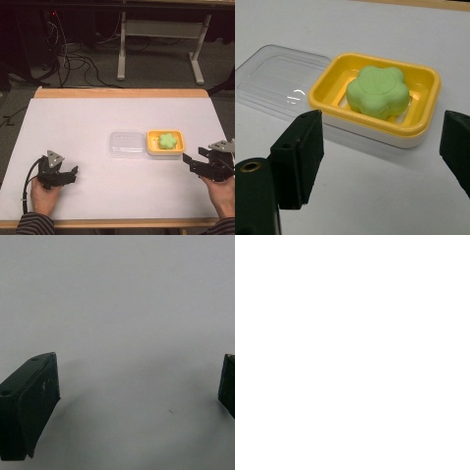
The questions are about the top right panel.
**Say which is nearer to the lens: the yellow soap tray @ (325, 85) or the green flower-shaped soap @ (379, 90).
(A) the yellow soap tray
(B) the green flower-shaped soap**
B

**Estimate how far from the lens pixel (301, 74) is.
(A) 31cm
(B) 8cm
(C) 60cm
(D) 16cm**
A

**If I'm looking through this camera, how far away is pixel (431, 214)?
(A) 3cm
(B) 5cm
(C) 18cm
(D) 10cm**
C

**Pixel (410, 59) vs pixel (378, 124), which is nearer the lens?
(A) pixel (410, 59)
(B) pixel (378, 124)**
B

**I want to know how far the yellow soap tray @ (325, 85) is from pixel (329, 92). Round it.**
1cm

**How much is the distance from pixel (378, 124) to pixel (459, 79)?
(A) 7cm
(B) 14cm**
B

